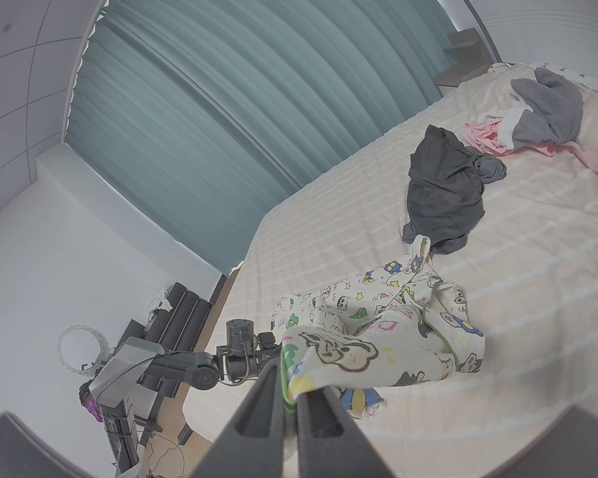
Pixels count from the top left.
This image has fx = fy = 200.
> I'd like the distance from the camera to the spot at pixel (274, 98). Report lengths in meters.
1.299 meters
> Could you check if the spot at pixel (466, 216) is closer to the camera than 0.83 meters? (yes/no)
Yes
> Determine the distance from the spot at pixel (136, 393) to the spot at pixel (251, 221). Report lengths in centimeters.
227.4 centimeters
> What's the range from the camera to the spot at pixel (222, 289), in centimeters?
266.6 centimeters
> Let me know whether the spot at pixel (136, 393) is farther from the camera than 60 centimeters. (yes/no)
Yes
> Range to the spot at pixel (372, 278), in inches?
19.9 inches
